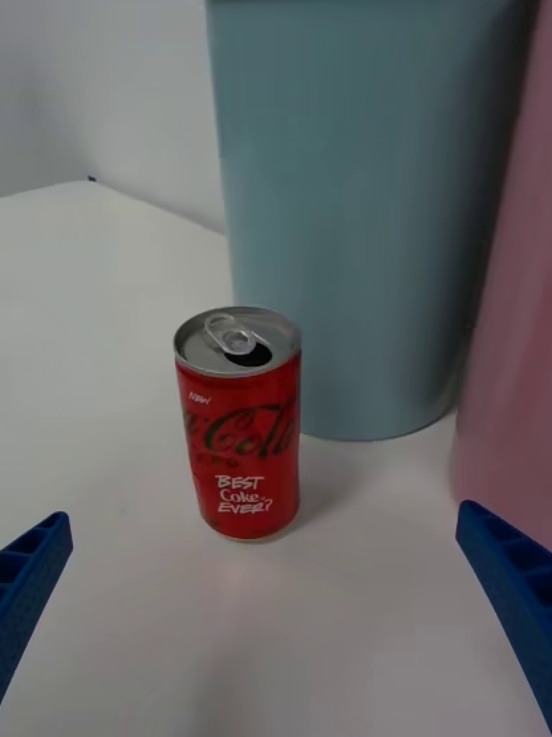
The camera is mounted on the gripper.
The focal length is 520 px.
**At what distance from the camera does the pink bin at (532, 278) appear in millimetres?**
185mm

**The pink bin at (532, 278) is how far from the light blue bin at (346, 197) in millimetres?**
84mm

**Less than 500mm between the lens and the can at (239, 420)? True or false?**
true

